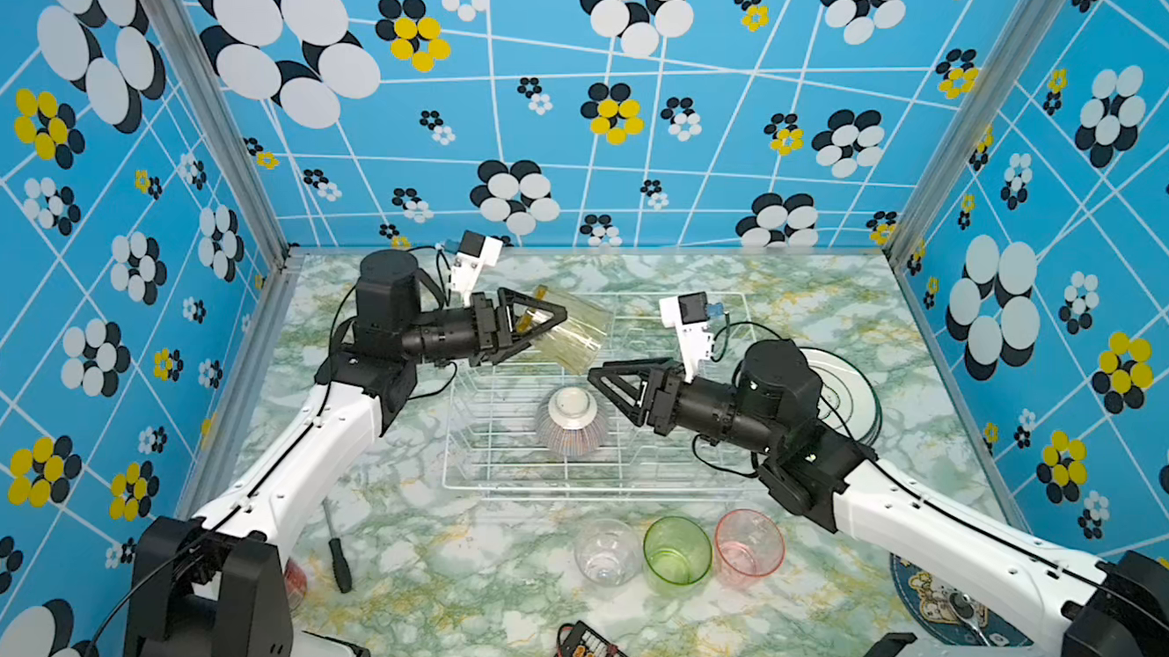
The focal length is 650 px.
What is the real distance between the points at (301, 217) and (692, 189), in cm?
72.7
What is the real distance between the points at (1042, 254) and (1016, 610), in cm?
64.6
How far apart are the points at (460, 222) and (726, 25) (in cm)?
56.6
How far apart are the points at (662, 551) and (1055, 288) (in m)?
0.642
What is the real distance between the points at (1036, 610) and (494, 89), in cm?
90.2
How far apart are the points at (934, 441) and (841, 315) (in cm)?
25.5
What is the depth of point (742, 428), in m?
0.641
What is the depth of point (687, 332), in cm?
67.4
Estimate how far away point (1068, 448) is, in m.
0.862
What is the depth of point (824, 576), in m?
0.852
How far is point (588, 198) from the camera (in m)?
1.188
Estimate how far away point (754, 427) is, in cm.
63.5
